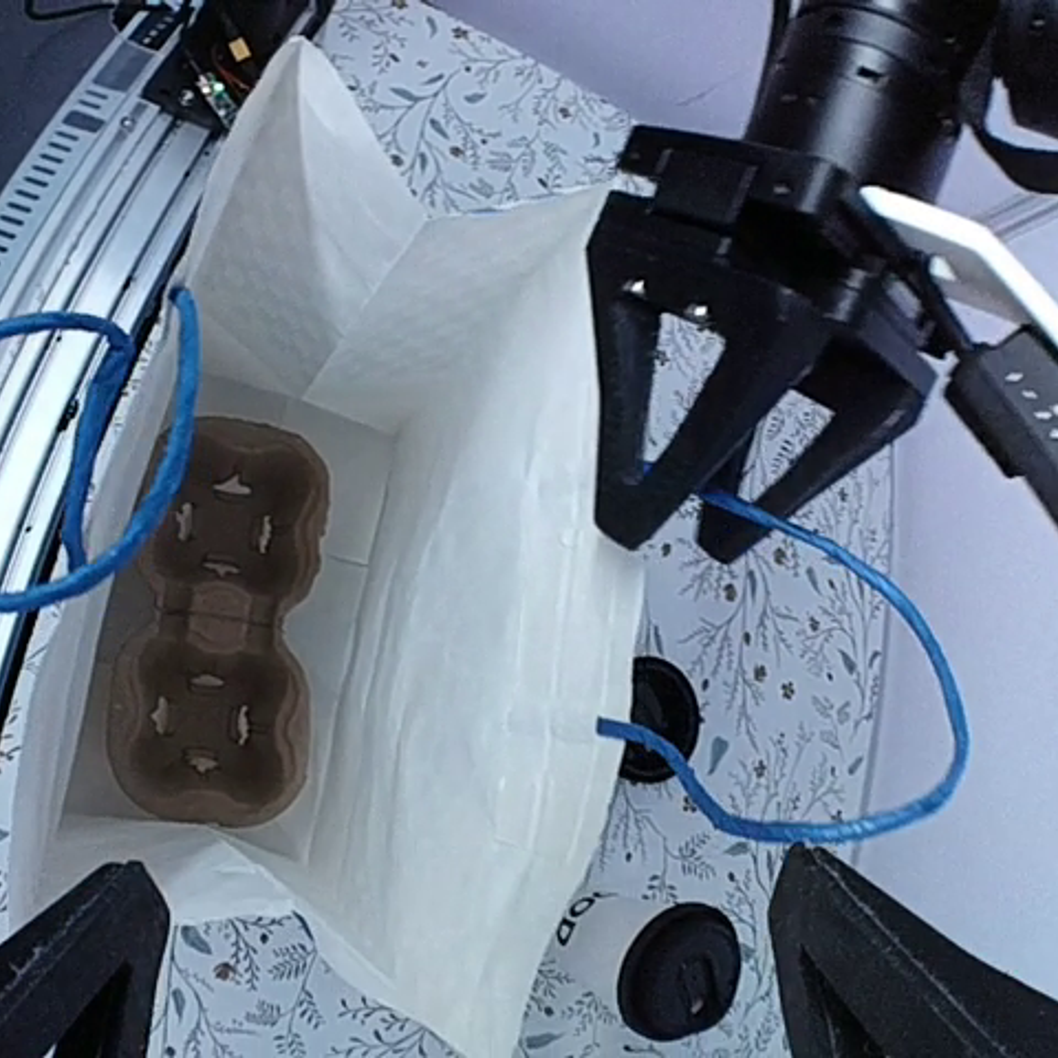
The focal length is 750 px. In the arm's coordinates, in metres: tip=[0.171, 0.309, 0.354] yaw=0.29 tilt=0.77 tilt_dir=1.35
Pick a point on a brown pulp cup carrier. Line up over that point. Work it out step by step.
Brown pulp cup carrier: at (208, 717)
Going straight down, the gripper lands at: (204, 738)
Gap right in the image ≈ 0.002 m
Gap up in the image ≈ 0.012 m
Image right, in the arm's axes = (cos(yaw), sin(yaw)) = (cos(0.29), sin(0.29)) = (0.958, 0.286)
Image up, in the arm's axes = (-sin(yaw), cos(yaw)) = (-0.286, 0.958)
Move = gap right * image right + gap up * image up = 0.002 * (0.958, 0.286) + 0.012 * (-0.286, 0.958) = (-0.002, 0.012) m
Target = tip + move = (0.171, 0.309) + (-0.002, 0.012) = (0.169, 0.321) m
Length of the move = sqrt((-0.002)^2 + 0.012^2) = 0.012 m
Lined up before moving (within 0.02 m)? 0.012 < 0.02, so yes
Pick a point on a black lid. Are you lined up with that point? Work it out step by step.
Black lid: at (677, 981)
Going straight down, the gripper lands at: (204, 738)
Gap right in the image ≈ 0.239 m
Gap up in the image ≈ -0.152 m
Image right, in the arm's axes = (cos(yaw), sin(yaw)) = (cos(0.29), sin(0.29)) = (0.958, 0.286)
Image up, in the arm's axes = (-sin(yaw), cos(yaw)) = (-0.286, 0.958)
Move = gap right * image right + gap up * image up = 0.239 * (0.958, 0.286) + (-0.152) * (-0.286, 0.958) = (0.272, -0.077) m
Target = tip + move = (0.171, 0.309) + (0.272, -0.077) = (0.443, 0.232) m
Length of the move = sqrt(0.272^2 + (-0.077)^2) = 0.283 m
Lined up (within 0.02 m)? 0.283 >= 0.02, so no
